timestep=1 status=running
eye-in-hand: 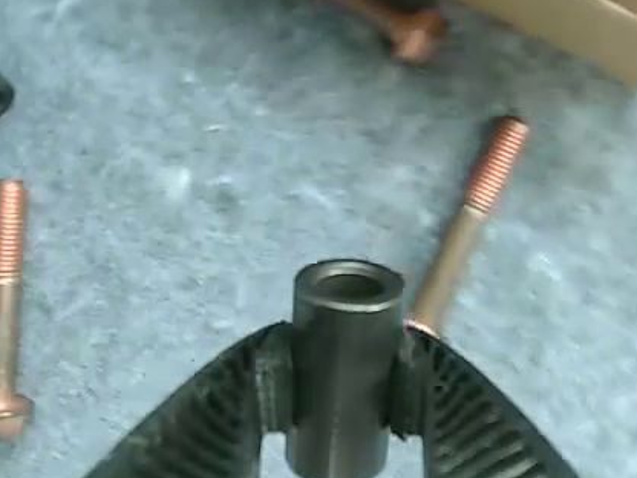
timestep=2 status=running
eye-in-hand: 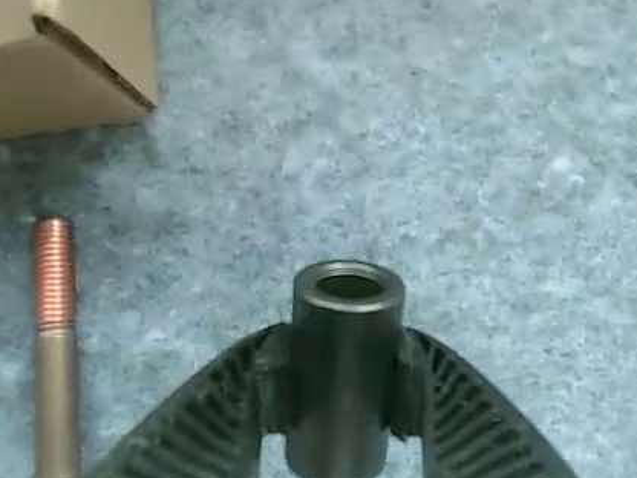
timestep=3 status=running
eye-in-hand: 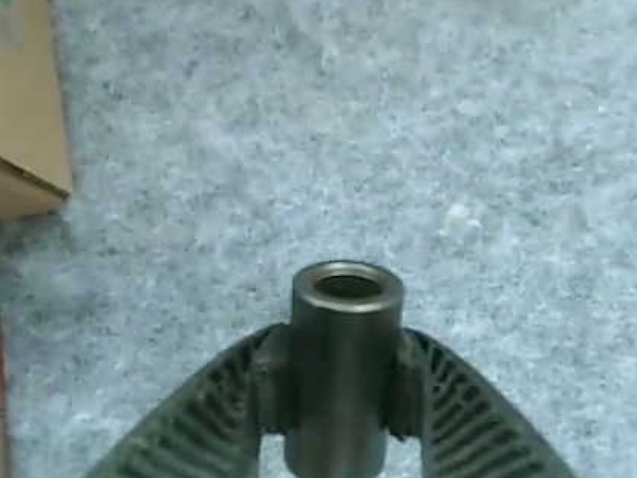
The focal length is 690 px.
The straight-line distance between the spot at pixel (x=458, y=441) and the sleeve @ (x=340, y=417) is 24 mm.
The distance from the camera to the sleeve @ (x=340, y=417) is 113 mm.
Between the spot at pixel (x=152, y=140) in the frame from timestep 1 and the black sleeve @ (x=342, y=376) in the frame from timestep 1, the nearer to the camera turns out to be the black sleeve @ (x=342, y=376) in the frame from timestep 1.
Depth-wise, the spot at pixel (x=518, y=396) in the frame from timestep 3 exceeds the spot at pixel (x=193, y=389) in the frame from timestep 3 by 59 mm.
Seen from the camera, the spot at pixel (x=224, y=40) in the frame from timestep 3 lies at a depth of 196 mm.
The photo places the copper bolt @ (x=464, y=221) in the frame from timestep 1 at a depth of 193 mm.
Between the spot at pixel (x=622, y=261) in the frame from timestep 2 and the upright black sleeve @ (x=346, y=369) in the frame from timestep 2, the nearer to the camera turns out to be the upright black sleeve @ (x=346, y=369) in the frame from timestep 2.
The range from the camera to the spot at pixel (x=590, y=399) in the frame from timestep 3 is 162 mm.
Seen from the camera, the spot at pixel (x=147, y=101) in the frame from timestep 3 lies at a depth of 196 mm.
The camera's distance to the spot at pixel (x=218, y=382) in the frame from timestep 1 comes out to 108 mm.
